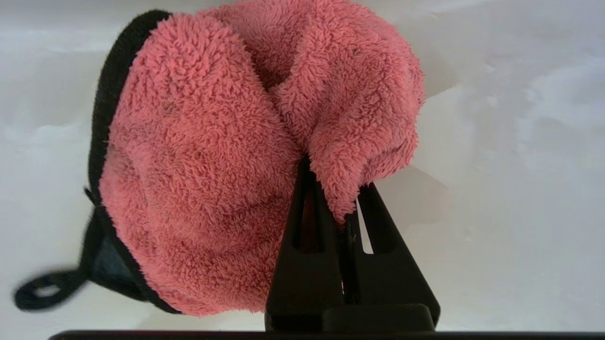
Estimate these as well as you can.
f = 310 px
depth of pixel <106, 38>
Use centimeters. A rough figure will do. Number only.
15
